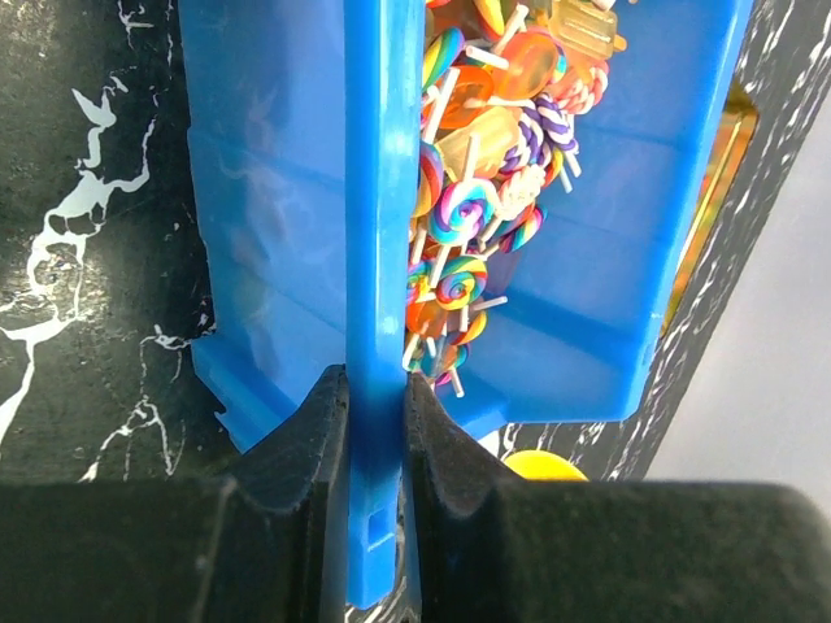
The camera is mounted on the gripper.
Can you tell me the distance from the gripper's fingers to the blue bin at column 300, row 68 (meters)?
0.08 meters.
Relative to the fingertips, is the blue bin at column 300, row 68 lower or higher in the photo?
Higher.
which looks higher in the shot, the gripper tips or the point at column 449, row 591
The gripper tips.
